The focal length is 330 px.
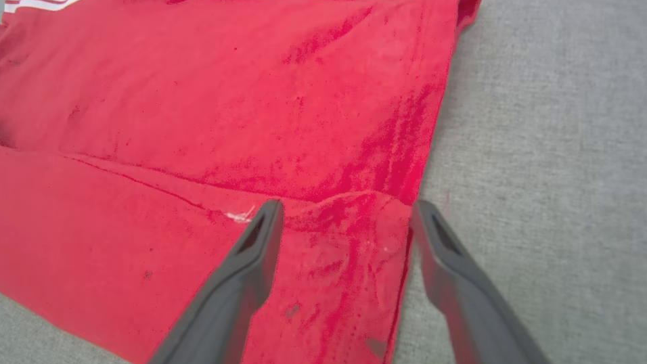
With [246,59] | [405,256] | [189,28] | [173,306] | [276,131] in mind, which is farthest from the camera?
[189,28]

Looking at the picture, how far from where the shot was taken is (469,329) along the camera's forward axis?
0.066 meters

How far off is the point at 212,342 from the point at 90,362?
5.69 inches

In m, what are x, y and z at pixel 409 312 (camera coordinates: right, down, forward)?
(0.034, 0.052, 0.129)

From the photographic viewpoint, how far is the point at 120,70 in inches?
9.48

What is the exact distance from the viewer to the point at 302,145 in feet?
0.547

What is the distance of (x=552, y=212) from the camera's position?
0.129 m

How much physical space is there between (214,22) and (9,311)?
21.7 centimetres

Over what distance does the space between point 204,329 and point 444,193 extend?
0.111 m

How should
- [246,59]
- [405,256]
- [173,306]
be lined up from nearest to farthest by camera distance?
1. [405,256]
2. [173,306]
3. [246,59]

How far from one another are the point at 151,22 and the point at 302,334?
10.11 inches

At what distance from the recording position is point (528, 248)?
0.126 meters

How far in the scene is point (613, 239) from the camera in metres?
0.119

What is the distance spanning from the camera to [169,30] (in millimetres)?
249

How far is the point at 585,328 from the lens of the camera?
0.111 meters

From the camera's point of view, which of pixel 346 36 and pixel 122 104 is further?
pixel 122 104

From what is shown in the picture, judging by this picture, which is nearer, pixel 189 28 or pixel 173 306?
pixel 173 306

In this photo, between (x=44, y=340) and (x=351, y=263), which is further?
(x=44, y=340)

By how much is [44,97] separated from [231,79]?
160mm

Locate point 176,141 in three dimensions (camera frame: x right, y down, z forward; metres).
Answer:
(-0.084, -0.023, 0.194)

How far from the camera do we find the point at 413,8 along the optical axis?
161mm

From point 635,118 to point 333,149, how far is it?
0.136 m

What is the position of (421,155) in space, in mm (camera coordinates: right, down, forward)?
(44, -12, 146)
